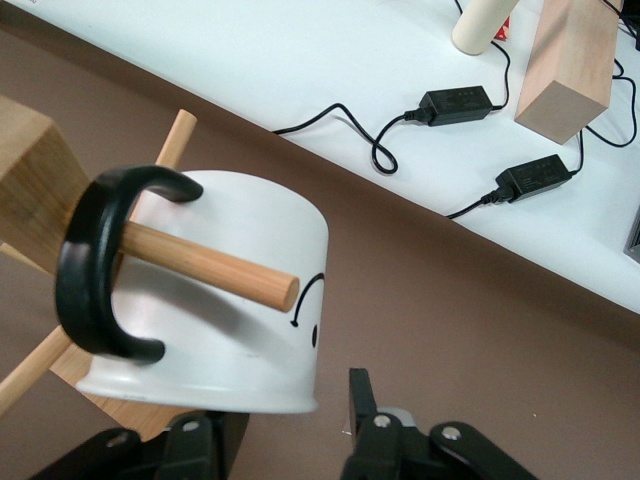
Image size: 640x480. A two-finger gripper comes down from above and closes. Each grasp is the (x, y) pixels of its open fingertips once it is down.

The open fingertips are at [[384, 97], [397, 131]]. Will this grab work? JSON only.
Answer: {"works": false, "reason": "misses"}

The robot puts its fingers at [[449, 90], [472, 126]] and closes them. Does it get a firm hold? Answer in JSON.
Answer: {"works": true}

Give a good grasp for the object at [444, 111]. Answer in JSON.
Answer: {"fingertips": [[431, 89], [455, 131]]}

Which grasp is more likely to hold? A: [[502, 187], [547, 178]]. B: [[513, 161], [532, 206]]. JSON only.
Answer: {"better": "B", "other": "too_narrow"}

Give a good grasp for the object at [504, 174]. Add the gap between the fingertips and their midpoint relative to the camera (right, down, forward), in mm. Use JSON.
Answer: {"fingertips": [[511, 165], [534, 202]], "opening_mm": 67, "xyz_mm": [301, -92, 580]}

